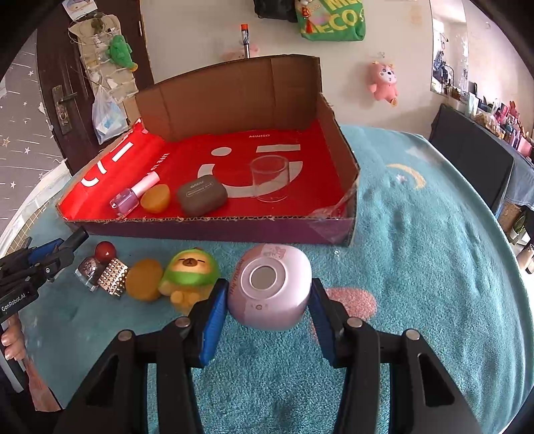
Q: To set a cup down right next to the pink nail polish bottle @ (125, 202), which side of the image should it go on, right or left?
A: left
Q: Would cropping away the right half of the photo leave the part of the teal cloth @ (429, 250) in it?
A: no
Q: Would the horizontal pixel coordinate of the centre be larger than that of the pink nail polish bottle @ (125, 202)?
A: yes
